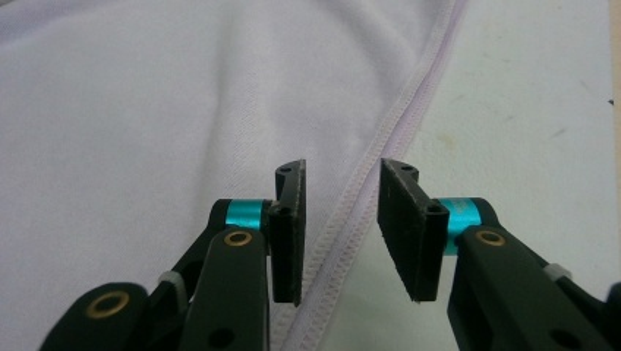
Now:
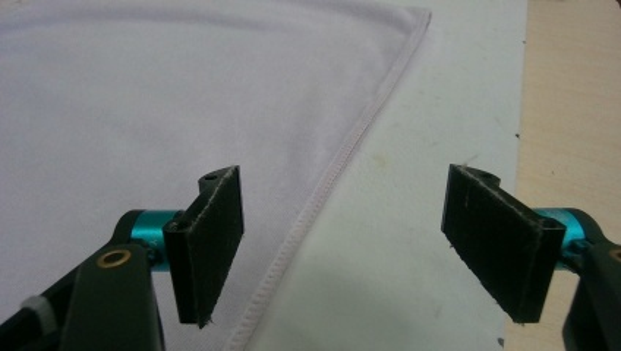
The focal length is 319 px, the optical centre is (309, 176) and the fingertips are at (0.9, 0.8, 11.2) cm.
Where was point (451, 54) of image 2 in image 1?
[517, 6]
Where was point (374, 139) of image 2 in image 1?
[436, 115]
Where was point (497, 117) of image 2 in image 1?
[583, 81]
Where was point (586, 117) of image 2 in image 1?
out of view
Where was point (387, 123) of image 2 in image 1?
[449, 95]
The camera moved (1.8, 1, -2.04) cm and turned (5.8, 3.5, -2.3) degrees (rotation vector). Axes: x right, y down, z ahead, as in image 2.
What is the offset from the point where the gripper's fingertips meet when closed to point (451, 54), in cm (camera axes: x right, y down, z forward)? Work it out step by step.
Same point in image 1: (517, 6)
Lens distortion: small
Corrected for the turn = (517, 6) rotated by (-5.8, -3.5, 2.3) degrees = (487, 58)
Parallax in x = 487 − 451 = 36 px
Pixels from centre = 487 − 309 = 178 px
Depth = (focal length × move right − pixels from centre × move ahead) ÷ parallax = (319 × 1.8 − 178 × (-2.04)) ÷ 36 = (574.2 − (-363.12)) ÷ 36 = 937.32 ÷ 36 = 26.0 cm
Right of the camera = (x − centre x) × depth ÷ focal length = (451 − 309) × 26.0 ÷ 319 = 11.6 cm
Down from the camera = (y − centre y) × depth ÷ focal length = (54 − 176) × 26.0 ÷ 319 = -9.9 cm
From the fingertips = (right, down, depth) − fingertips = (11.6, -9.9, 26.0) − (0.9, 0.8, 11.2) = (10.7, -10.7, 14.8) cm
If I closed now, would that point be between the fingertips? no
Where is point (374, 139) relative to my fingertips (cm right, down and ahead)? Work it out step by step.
Same point in image 1: (436, 115)
Lens distortion: small
Corrected for the turn = (436, 115) rotated by (-5.8, -3.5, 2.3) degrees = (414, 153)
Parallax in x = 414 − 374 = 40 px
Pixels from centre = 414 − 309 = 105 px
Depth = (focal length × move right − pixels from centre × move ahead) ÷ parallax = (319 × 1.8 − 105 × (-2.04)) ÷ 40 = (574.2 − (-214.2)) ÷ 40 = 788.4 ÷ 40 = 19.7 cm
Right of the camera = (x − centre x) × depth ÷ focal length = (374 − 309) × 19.7 ÷ 319 = 4.0 cm
Down from the camera = (y − centre y) × depth ÷ focal length = (139 − 176) × 19.7 ÷ 319 = -2.3 cm
From the fingertips = (right, down, depth) − fingertips = (4.0, -2.3, 19.7) − (0.9, 0.8, 11.2) = (3.1, -3.1, 8.5) cm
If I closed now, would that point be between the fingertips? no
